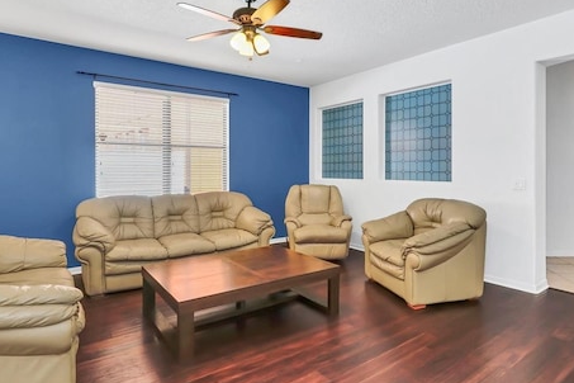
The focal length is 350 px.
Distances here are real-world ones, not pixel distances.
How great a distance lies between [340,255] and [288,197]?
4.28ft

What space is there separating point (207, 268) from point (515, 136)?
3408 millimetres

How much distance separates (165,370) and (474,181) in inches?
143

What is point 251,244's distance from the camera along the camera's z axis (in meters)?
4.55

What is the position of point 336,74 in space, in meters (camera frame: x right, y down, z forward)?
(0.80, -1.88, 5.48)

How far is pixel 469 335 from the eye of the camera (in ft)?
8.94

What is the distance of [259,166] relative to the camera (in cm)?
590

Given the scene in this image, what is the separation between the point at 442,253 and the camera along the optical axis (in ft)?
10.7

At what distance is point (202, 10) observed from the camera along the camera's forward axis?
2.37 metres

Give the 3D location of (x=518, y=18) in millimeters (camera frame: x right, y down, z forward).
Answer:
(2309, -1722, 3302)

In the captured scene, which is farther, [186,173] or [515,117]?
[186,173]

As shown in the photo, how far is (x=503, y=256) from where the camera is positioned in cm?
381

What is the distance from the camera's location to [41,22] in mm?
3602

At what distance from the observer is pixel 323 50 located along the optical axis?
14.1ft

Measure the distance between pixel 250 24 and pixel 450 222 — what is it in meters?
2.68

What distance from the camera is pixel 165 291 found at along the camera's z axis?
265cm

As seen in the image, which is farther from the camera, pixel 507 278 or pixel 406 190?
pixel 406 190

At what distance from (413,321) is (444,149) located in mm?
2409

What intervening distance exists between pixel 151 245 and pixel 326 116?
3746mm

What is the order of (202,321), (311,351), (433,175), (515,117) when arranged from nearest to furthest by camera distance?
(311,351), (202,321), (515,117), (433,175)

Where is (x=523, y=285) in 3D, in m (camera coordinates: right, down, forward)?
(2.49, 0.98, 3.64)

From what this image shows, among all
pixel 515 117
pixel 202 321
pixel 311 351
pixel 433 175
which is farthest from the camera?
pixel 433 175
